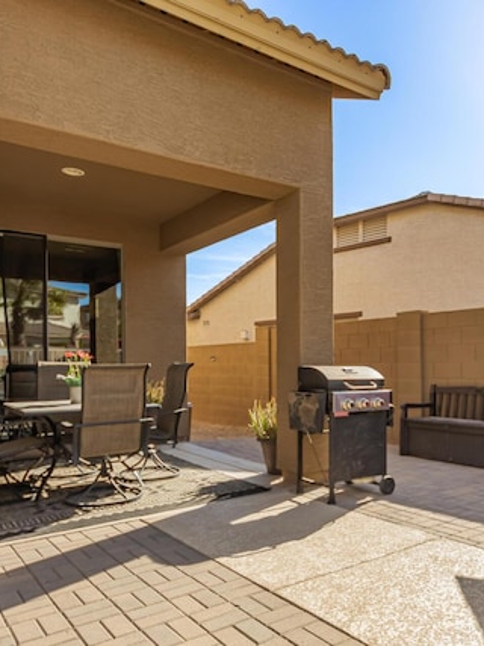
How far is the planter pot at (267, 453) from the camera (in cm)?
519.5
